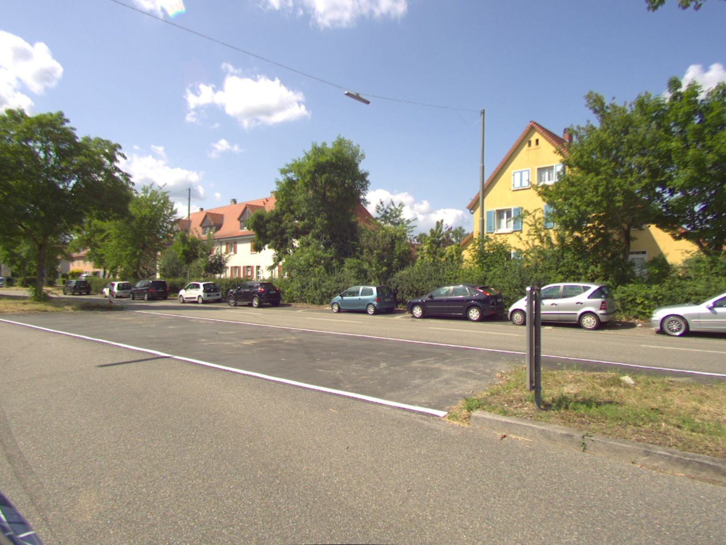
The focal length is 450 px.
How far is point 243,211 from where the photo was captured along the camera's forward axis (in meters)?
52.1

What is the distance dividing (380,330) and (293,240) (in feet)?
58.7

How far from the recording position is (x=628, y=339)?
12982 millimetres

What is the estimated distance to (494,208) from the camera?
30086 millimetres

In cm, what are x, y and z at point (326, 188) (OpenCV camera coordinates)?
(-225, -505, 2776)

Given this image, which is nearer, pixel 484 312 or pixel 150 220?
pixel 484 312

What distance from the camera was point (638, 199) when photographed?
705 inches

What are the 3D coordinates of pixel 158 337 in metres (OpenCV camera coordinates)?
(-5.10, 1.57, 11.08)

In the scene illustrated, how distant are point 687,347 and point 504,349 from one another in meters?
4.86

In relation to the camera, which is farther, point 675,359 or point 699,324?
point 699,324

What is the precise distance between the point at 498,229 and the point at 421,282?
1038 centimetres

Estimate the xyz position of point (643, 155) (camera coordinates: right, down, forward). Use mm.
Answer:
(10210, -4170, 16880)

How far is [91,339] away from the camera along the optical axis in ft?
34.7

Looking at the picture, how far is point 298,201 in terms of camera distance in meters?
26.7

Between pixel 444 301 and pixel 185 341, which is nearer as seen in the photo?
pixel 185 341

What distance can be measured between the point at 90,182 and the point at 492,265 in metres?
22.3

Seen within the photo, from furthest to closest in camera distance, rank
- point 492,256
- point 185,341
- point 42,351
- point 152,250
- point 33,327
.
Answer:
point 152,250 → point 492,256 → point 33,327 → point 185,341 → point 42,351

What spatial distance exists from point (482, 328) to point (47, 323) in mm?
14987

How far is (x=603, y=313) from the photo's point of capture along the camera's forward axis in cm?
1548

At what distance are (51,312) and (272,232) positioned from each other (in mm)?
13897

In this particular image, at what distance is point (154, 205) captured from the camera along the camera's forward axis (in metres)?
47.2

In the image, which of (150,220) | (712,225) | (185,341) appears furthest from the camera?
(150,220)

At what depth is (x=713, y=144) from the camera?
48.4ft
